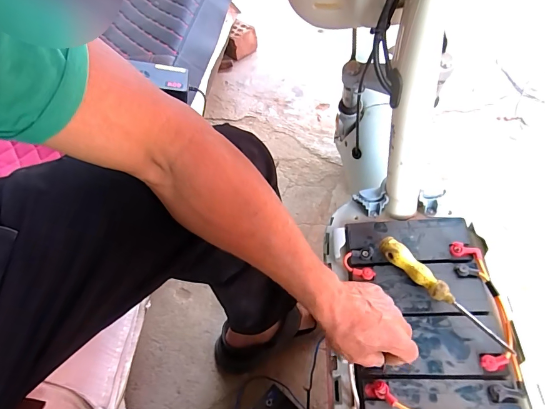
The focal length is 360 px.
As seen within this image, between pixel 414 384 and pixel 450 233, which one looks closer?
pixel 414 384

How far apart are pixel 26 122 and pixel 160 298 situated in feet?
2.153

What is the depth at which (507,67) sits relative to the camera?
1.312 m

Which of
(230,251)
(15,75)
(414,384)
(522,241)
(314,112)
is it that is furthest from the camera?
(314,112)

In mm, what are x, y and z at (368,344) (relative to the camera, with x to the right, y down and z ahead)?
(104, 153, 388)

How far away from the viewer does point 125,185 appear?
383 millimetres

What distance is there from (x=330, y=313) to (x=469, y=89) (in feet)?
3.777

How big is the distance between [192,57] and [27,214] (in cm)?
59.9

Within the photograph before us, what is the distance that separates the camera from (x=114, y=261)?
0.395 m

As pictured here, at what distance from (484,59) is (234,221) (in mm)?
1338

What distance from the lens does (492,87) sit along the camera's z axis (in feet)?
4.094

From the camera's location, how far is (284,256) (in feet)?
1.166

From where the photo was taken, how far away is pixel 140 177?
1.050 ft

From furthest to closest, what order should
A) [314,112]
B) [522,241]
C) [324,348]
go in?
[314,112] > [522,241] > [324,348]

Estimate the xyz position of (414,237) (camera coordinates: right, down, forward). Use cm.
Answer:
(21.8, 5.1, 54.8)

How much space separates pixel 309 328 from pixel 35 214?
549mm

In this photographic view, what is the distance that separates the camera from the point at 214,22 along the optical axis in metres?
0.970

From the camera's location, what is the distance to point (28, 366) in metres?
0.357

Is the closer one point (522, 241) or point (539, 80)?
point (522, 241)

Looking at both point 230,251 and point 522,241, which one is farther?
point 522,241

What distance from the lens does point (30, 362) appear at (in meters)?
0.358

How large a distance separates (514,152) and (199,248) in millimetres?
1093

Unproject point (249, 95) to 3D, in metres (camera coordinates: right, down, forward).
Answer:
(-0.083, -0.386, 1.264)
